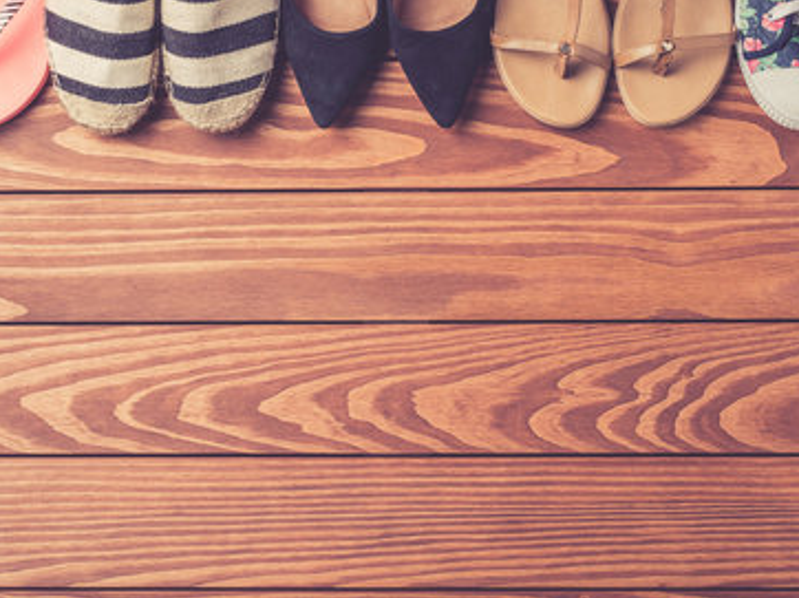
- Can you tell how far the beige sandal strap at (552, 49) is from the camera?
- 83.3cm.
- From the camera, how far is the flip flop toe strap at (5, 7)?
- 84.8cm.
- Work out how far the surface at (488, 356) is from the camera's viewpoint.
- 85.5cm.
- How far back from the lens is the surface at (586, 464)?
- 85.4cm.
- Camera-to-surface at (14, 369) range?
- 85.9cm.
